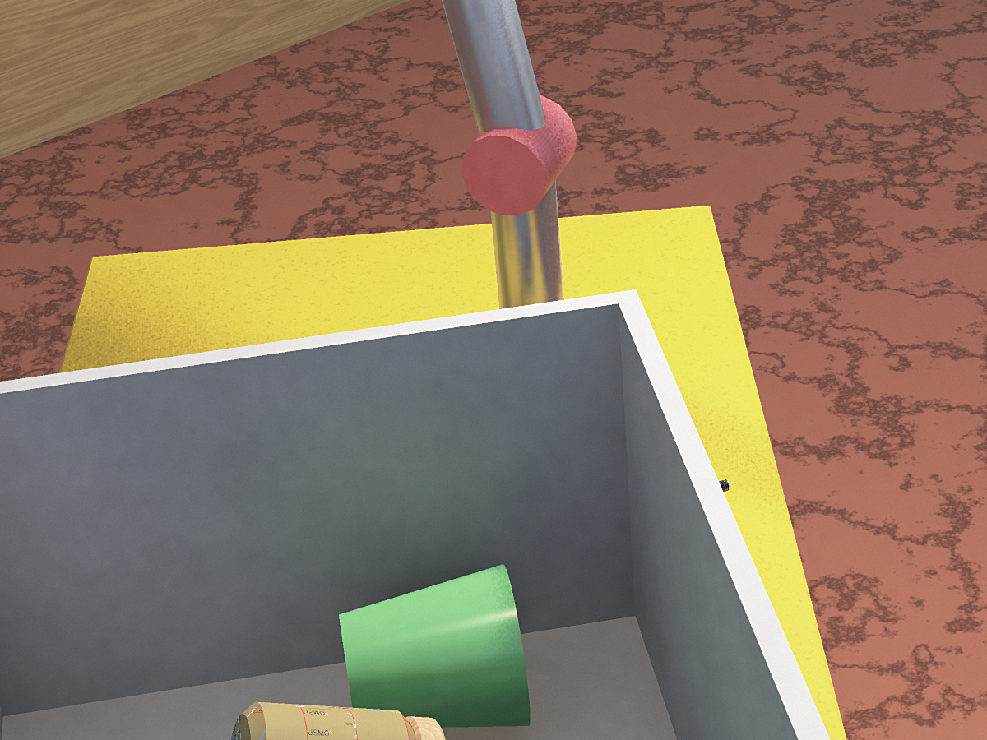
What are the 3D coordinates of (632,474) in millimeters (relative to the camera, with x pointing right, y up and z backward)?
(78, -59, -1159)

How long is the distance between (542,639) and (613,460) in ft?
0.410

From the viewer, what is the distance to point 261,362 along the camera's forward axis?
3.622 ft

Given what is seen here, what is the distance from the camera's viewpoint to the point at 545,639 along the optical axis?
1222 mm

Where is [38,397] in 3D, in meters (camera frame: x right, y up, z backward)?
(-0.242, -0.015, -1.095)

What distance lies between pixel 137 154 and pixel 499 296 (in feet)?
7.416

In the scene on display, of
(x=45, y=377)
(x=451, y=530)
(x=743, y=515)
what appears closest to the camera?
(x=45, y=377)

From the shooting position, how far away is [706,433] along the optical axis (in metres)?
1.396

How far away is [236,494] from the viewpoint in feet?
3.758

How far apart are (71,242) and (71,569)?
7.187ft

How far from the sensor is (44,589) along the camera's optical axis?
1.159m

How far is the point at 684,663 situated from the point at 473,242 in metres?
0.642

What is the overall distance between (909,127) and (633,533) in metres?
2.333

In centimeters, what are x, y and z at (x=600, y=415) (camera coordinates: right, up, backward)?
(6.0, -2.6, -115.5)

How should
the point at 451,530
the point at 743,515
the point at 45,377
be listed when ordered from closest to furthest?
the point at 45,377 < the point at 451,530 < the point at 743,515

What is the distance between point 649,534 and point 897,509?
56.82 inches

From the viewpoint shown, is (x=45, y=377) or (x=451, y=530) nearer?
(x=45, y=377)

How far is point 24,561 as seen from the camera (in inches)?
45.18

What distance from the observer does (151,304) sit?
5.271 ft

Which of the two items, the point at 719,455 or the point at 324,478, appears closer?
the point at 324,478

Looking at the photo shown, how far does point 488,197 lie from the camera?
1319 mm

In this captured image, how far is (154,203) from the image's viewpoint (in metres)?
3.371
